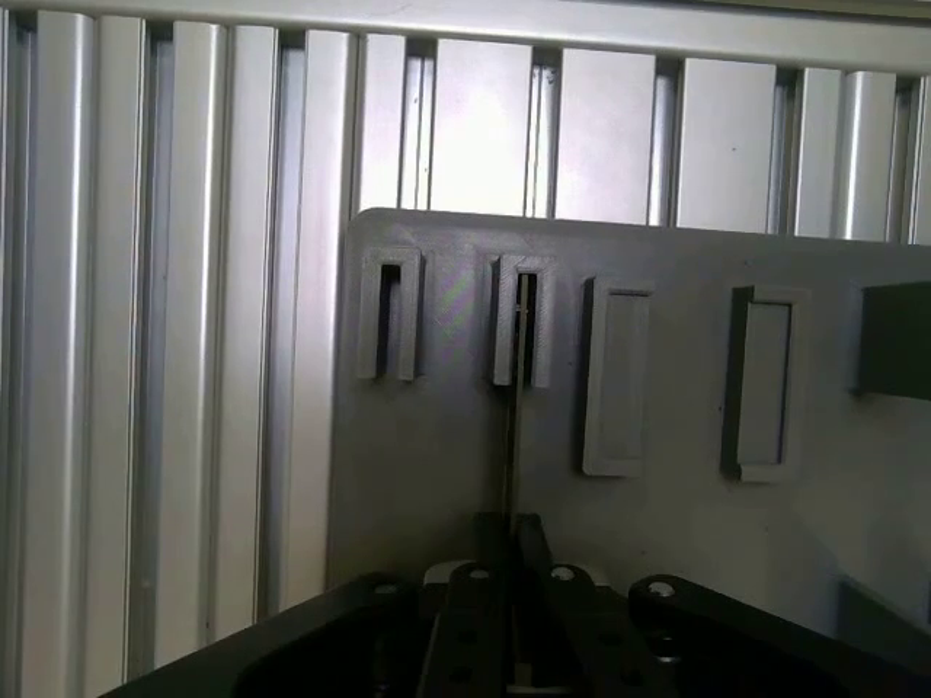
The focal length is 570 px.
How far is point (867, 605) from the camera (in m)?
0.168
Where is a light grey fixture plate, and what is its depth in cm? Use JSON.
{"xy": [838, 508], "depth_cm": 18.0}
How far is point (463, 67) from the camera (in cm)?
17.8
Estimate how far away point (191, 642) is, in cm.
17.8
